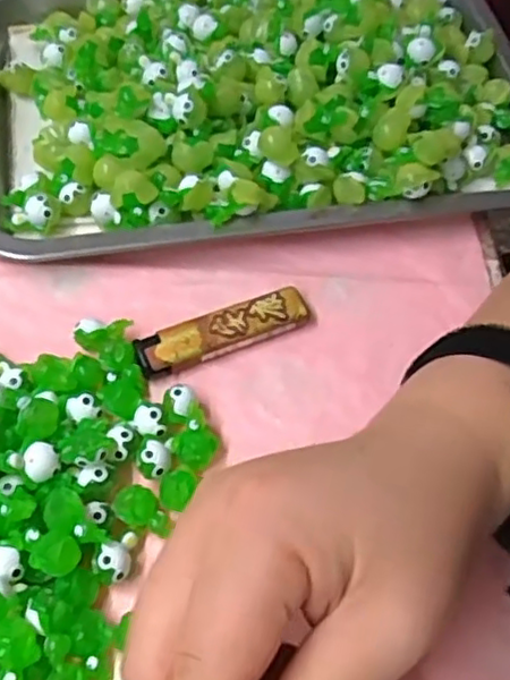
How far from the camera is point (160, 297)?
34.0 centimetres

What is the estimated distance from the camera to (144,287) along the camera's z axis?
0.341 metres

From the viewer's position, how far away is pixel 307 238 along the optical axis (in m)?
0.362

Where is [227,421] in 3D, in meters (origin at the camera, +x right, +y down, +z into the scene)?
(-0.013, 0.034, 0.310)

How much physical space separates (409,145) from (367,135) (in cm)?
2.4

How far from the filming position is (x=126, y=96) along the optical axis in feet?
1.146

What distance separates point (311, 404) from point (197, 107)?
0.498ft

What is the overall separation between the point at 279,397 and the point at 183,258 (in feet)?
0.284

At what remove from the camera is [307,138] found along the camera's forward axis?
37.2cm

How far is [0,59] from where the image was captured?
415 mm

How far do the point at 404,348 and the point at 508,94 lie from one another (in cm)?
16.4

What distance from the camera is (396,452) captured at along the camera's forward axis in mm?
215

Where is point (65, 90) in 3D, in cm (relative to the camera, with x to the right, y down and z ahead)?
(-10.4, -13.6, 38.9)

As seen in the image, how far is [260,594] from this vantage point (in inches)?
6.93

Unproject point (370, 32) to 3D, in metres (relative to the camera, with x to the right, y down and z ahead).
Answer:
(0.059, -0.161, 0.380)

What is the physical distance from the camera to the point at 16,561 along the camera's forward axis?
25.2 centimetres
